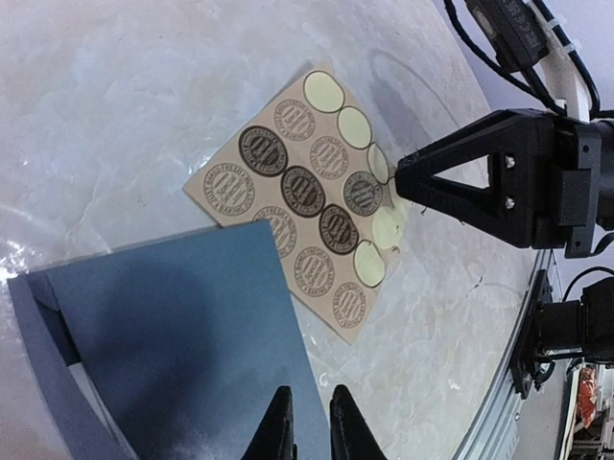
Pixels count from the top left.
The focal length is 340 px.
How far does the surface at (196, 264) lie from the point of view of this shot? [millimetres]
128
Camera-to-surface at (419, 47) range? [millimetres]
303
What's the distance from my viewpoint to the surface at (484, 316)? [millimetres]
276
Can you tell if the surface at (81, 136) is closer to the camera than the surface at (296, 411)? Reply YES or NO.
YES.
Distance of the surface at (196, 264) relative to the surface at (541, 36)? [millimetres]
193
